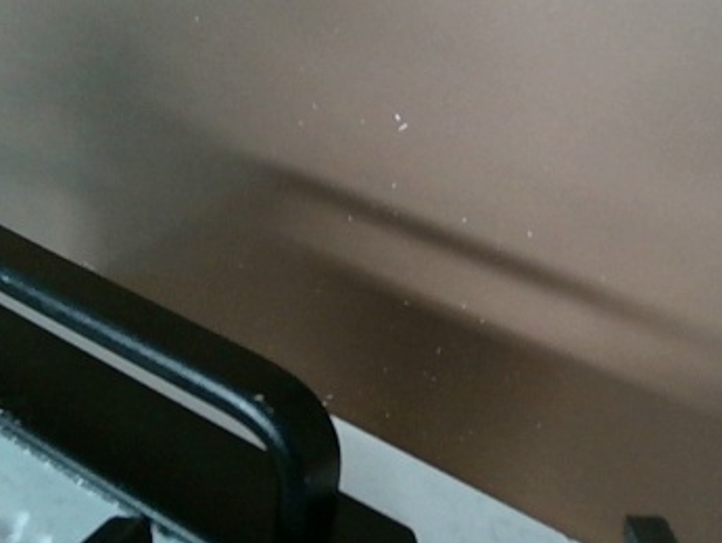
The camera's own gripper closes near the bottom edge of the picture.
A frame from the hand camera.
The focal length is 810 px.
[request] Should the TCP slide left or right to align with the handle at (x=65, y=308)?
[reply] Left.
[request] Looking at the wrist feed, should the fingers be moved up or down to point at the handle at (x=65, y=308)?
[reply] The answer is up.
